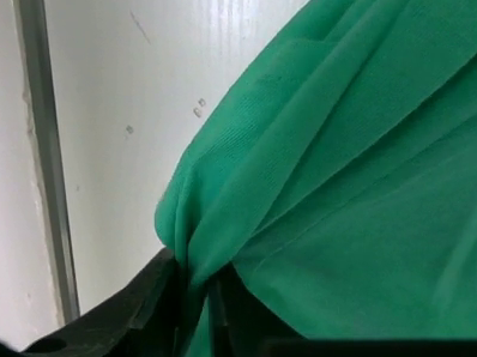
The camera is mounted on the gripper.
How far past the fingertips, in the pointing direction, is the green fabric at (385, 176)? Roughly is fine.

3 cm

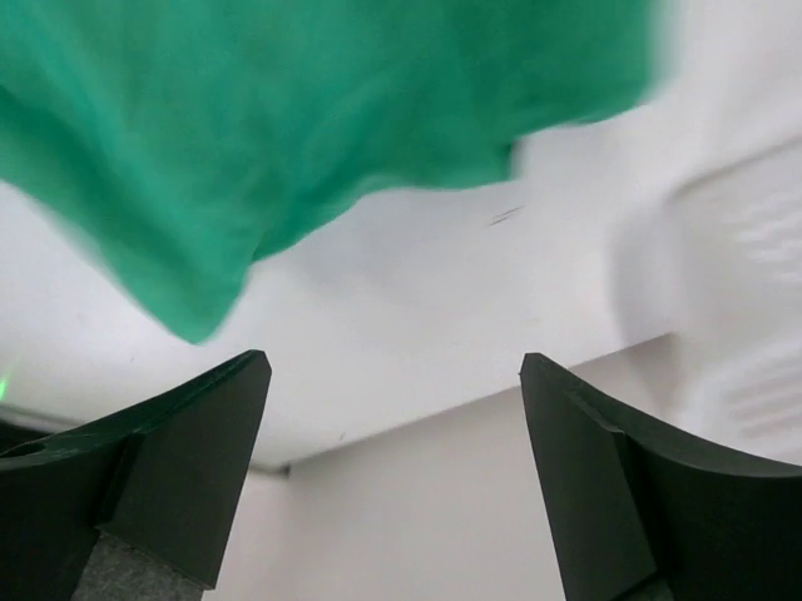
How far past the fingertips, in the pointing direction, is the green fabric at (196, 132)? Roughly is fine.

7 cm

